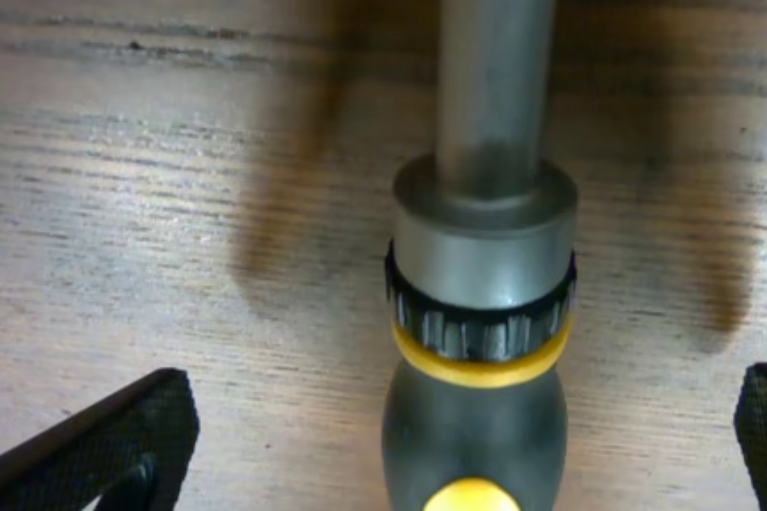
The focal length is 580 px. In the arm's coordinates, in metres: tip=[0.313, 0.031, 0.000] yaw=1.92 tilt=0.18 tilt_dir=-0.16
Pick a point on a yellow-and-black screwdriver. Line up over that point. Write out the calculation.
Yellow-and-black screwdriver: pixel (478, 261)
Going straight down, the gripper lands at: (464, 396)
Gap right in the image ≈ 0.003 m
Gap up in the image ≈ 0.040 m
Image right, in the arm's axes = (cos(yaw), sin(yaw)) = (cos(1.92), sin(1.92)) = (-0.342, 0.940)
Image up, in the arm's axes = (-sin(yaw), cos(yaw)) = (-0.940, -0.342)
Move = gap right * image right + gap up * image up = 0.003 * (-0.342, 0.940) + 0.040 * (-0.940, -0.342) = (-0.039, -0.011) m
Target = tip + move = (0.313, 0.031) + (-0.039, -0.011) = (0.274, 0.020) m
Distance to move = sqrt((-0.039)^2 + (-0.011)^2) = 0.041 m
Lined up before moving (within 0.02 m)? 0.041 >= 0.02, so no
